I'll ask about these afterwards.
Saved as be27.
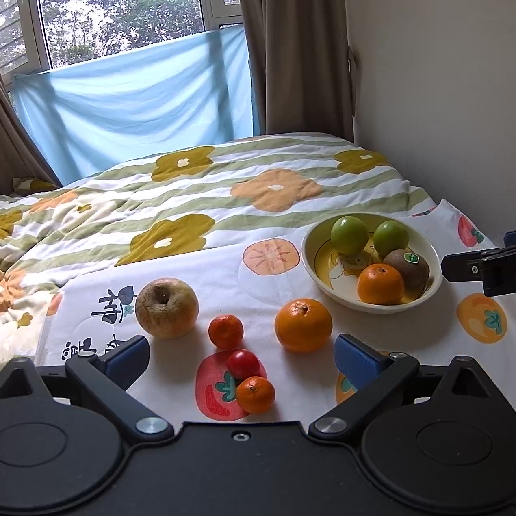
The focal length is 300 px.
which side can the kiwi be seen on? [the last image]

right

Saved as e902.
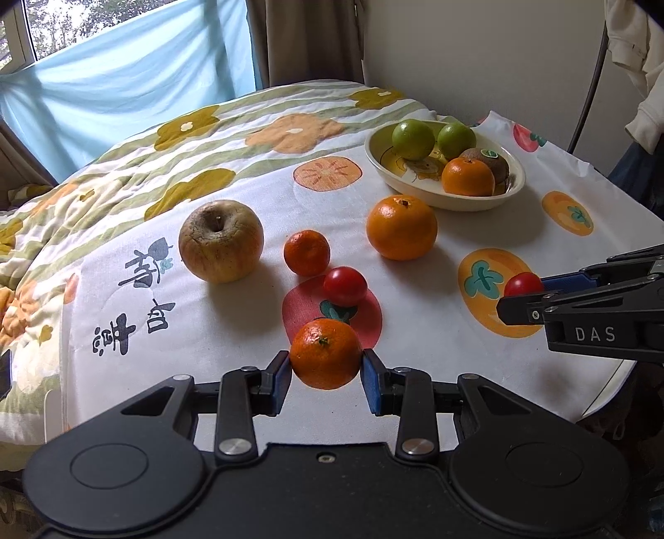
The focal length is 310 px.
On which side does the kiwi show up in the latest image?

right

